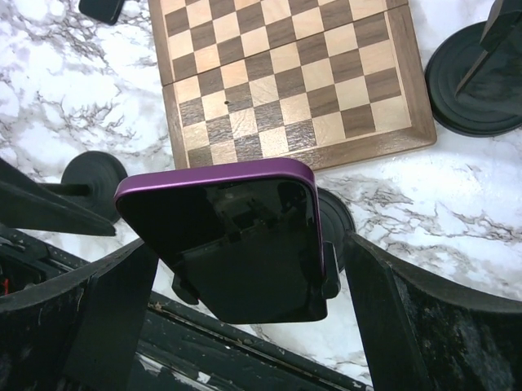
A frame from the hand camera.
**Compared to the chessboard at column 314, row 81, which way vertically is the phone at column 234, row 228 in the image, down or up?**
down

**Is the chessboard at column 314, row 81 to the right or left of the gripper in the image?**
right

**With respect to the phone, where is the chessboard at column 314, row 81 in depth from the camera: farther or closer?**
farther

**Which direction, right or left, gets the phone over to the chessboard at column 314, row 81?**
right

